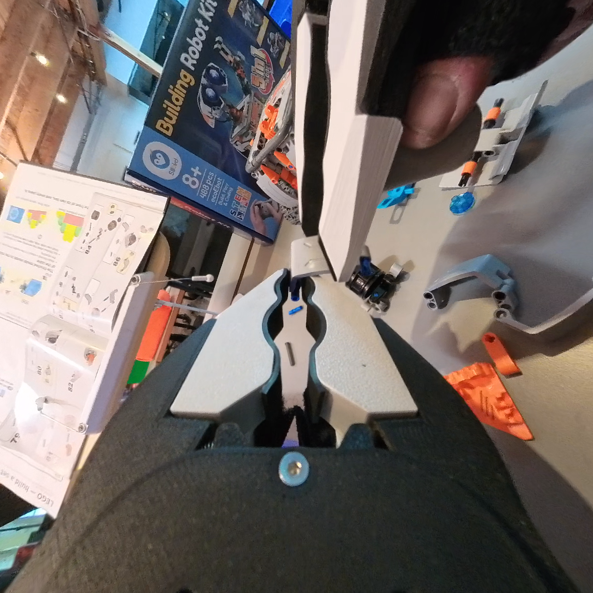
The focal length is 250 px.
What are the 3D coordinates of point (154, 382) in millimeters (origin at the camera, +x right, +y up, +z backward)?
(-40, -24, -71)

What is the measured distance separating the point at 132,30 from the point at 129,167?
23.791ft

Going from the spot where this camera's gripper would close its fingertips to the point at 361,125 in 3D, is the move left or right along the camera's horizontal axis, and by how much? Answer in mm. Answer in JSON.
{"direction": "right", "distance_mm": 18}

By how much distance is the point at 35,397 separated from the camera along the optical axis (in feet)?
1.102

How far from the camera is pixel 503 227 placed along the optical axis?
161 millimetres

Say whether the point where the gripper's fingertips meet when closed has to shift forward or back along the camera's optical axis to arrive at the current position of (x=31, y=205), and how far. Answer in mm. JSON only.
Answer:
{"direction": "forward", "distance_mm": 227}

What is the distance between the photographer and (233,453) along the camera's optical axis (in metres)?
0.052

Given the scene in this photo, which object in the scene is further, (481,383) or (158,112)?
(158,112)

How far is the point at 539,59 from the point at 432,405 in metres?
0.111

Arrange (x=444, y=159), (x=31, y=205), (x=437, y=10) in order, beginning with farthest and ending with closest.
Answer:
(x=31, y=205) > (x=444, y=159) > (x=437, y=10)

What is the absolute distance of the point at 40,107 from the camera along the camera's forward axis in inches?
180.40

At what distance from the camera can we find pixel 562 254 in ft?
0.442

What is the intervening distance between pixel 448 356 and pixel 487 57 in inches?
5.96

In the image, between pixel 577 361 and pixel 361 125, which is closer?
pixel 361 125

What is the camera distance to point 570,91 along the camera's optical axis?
0.500ft

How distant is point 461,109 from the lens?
74mm

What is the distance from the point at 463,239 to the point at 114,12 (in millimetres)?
7695

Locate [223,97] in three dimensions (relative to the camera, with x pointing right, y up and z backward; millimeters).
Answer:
(-104, 285, -357)

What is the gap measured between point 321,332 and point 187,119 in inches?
15.14

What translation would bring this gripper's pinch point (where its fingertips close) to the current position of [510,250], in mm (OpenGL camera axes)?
(132, 13, -3)

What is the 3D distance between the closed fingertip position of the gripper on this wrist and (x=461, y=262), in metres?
0.119

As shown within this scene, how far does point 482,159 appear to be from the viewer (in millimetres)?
182

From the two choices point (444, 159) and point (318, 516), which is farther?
point (444, 159)

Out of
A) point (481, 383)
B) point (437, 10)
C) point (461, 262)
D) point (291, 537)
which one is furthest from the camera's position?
point (461, 262)

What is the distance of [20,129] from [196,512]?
291.57 inches

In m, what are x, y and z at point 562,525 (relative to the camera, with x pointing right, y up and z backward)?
(0.117, -0.101, -0.109)

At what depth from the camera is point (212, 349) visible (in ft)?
0.268
